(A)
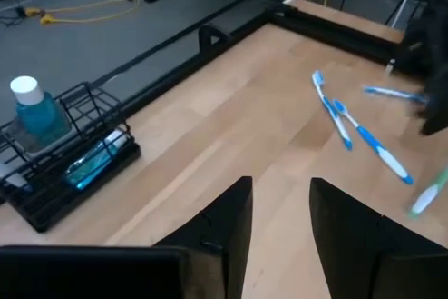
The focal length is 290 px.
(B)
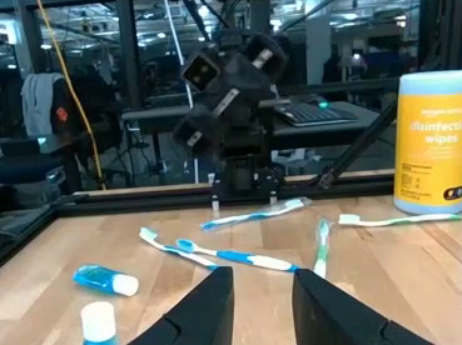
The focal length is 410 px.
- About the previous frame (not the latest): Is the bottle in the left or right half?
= left
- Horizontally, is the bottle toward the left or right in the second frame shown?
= left
